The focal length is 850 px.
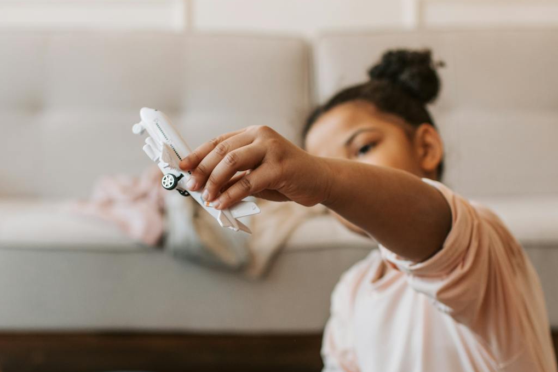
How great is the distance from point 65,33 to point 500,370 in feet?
4.79

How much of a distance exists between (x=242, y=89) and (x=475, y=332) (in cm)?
103

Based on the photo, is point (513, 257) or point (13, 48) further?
point (13, 48)

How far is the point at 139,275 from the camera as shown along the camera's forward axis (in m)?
1.44

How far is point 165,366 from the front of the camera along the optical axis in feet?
5.36

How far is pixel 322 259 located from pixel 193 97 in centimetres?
40

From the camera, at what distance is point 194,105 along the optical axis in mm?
1524

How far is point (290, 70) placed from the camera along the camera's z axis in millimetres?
1745

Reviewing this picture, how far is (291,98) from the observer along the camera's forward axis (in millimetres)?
1477

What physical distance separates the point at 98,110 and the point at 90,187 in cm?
20

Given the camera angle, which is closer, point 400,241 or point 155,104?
point 400,241

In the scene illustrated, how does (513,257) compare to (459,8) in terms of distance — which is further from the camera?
(459,8)

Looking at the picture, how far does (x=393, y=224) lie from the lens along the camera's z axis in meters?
0.57

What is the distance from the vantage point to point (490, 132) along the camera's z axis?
3.40 feet

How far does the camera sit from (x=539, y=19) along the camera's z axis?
7.77ft

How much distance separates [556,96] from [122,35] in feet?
3.05

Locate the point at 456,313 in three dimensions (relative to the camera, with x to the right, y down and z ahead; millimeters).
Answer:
(127, 91, 619)

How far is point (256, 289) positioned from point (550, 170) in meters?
0.51

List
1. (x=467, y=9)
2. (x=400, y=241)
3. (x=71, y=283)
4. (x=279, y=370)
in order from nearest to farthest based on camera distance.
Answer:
1. (x=400, y=241)
2. (x=71, y=283)
3. (x=279, y=370)
4. (x=467, y=9)

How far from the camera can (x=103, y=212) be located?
1.47 meters

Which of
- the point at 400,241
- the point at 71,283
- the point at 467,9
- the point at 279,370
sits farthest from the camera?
the point at 467,9

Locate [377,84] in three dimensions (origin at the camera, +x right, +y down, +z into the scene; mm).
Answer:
(82, -86, 736)

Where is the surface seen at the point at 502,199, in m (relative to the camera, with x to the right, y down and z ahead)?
(0.33, 0.02, 1.27)
